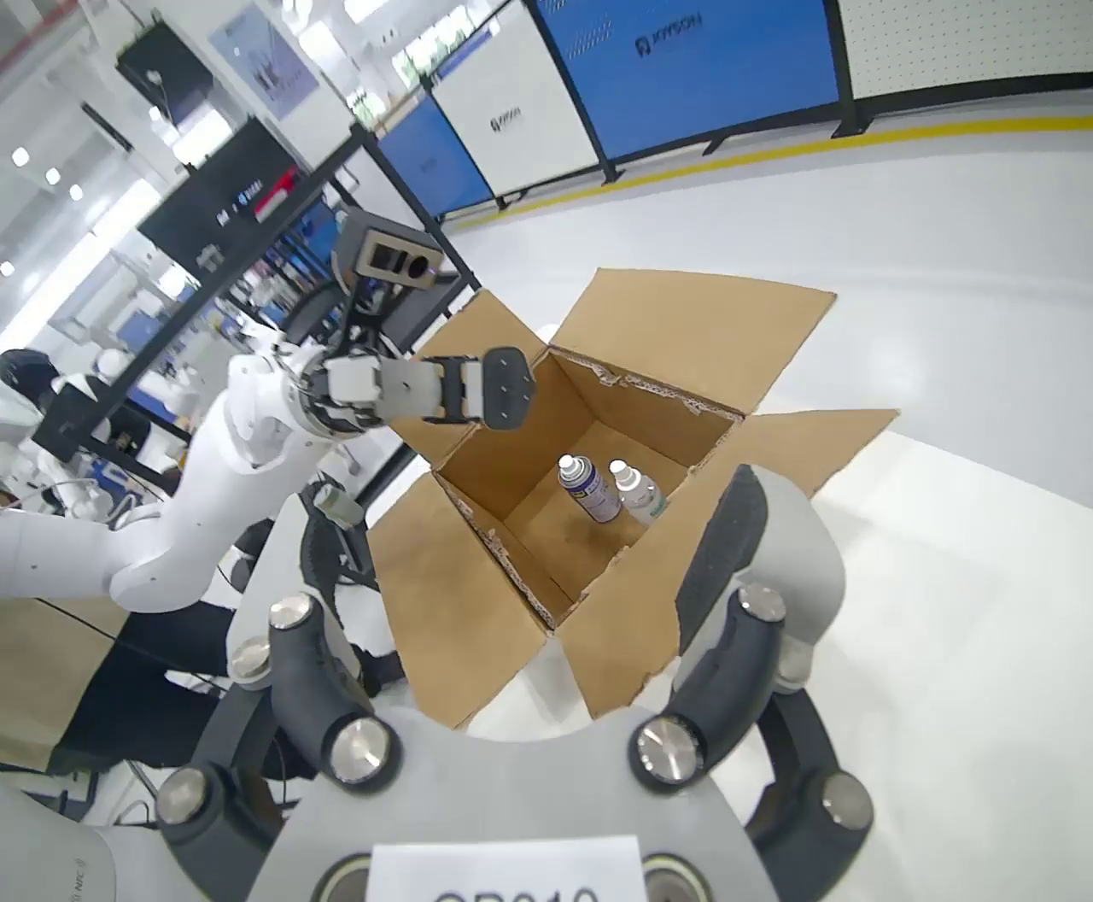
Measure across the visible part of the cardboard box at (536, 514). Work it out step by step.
True size: about 46.8 cm
Endpoints: (403, 660), (752, 280)
Size in pixels = sqrt((752 - 403)^2 + (660 - 280)^2) = 516 px
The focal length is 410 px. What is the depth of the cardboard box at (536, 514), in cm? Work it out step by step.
Depth = focal length * true size / size in pixels = 410 * 46.8 / 516 = 37.2 cm
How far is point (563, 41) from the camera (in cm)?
225.1
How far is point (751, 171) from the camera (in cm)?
193.0
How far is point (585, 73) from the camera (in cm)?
234.3
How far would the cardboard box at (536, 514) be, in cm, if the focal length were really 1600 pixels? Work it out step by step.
Depth = focal length * true size / size in pixels = 1600 * 46.8 / 516 = 145.1 cm
